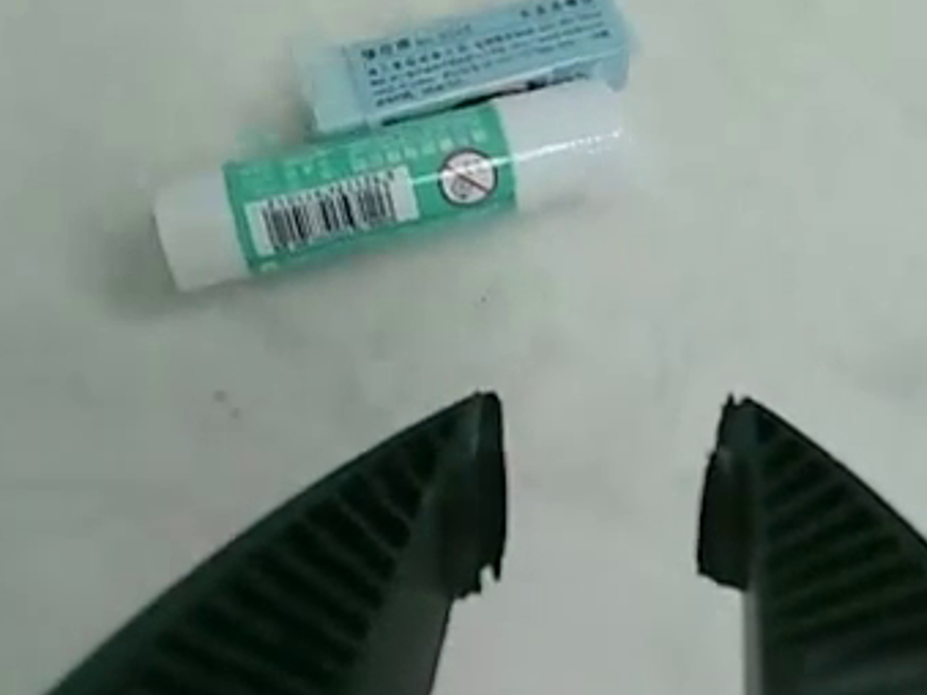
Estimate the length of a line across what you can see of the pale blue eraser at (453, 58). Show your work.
True size ≈ 6.1 cm
Opposite edges: (299, 83), (628, 30)
Apparent size = √((628 - 299)² + (83 - 30)²) = 333 px
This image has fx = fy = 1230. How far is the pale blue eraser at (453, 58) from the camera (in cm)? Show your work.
Depth = focal length · true size / apparent size = 1230 · 6.1 / 333 = 22.5 cm
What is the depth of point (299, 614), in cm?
9.7
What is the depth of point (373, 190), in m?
0.21
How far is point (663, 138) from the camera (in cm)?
25.0
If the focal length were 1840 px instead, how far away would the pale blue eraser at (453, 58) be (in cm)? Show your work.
Depth = focal length · true size / apparent size = 1840 · 6.1 / 333 = 33.7 cm
